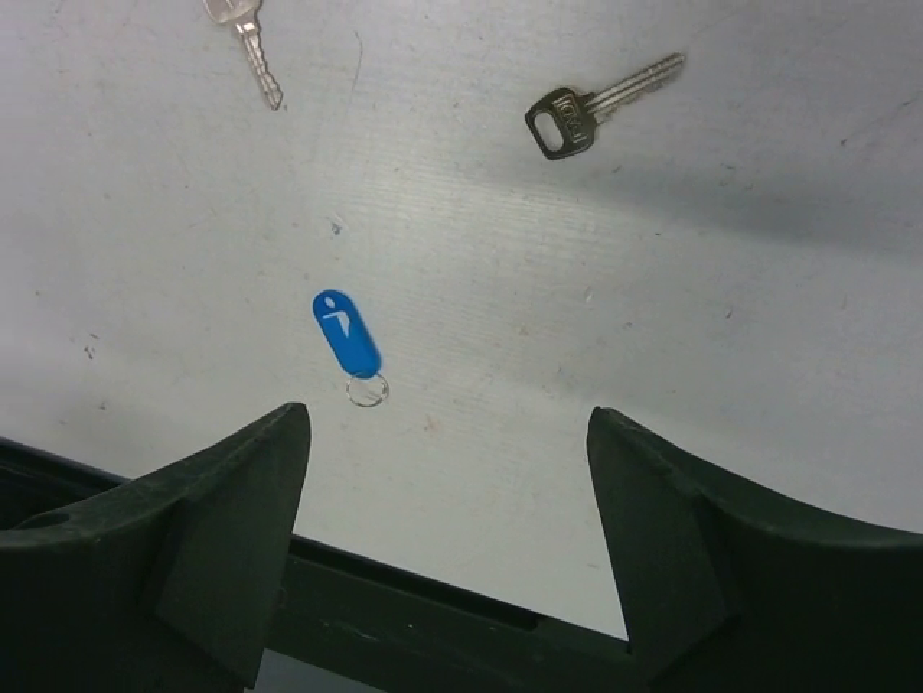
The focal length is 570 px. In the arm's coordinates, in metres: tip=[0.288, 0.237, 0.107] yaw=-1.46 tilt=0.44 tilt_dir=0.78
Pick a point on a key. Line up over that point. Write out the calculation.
Key: pixel (574, 114)
Where the gripper would land: (520, 269)
Offset right in the picture ≈ 0.016 m
Offset up in the picture ≈ 0.061 m
Picture right, in the arm's axes = (cos(yaw), sin(yaw)) = (cos(-1.46), sin(-1.46)) = (0.111, -0.994)
Picture up, in the arm's axes = (-sin(yaw), cos(yaw)) = (0.994, 0.111)
Move = offset right × picture right + offset up × picture up = 0.016 × (0.111, -0.994) + 0.061 × (0.994, 0.111) = (0.062, -0.009) m
Target = tip + move = (0.288, 0.237) + (0.062, -0.009) = (0.350, 0.228) m
Distance to move = √(0.062² + (-0.009)²) = 0.063 m
Lined up already (within 0.02 m)? 0.063 ≥ 0.02, so no
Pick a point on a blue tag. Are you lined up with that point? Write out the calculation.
Blue tag: pixel (341, 324)
Where the gripper would land: (520, 269)
Offset right in the picture ≈ -0.085 m
Offset up in the picture ≈ -0.038 m
Picture right, in the arm's axes = (cos(yaw), sin(yaw)) = (cos(-1.46), sin(-1.46)) = (0.111, -0.994)
Picture up, in the arm's axes = (-sin(yaw), cos(yaw)) = (0.994, 0.111)
Move = offset right × picture right + offset up × picture up = -0.085 × (0.111, -0.994) + (-0.038) × (0.994, 0.111) = (-0.047, 0.080) m
Target = tip + move = (0.288, 0.237) + (-0.047, 0.080) = (0.241, 0.317) m
Distance to move = √((-0.047)² + 0.080²) = 0.093 m
Lined up (within 0.02 m)? 0.093 ≥ 0.02, so no
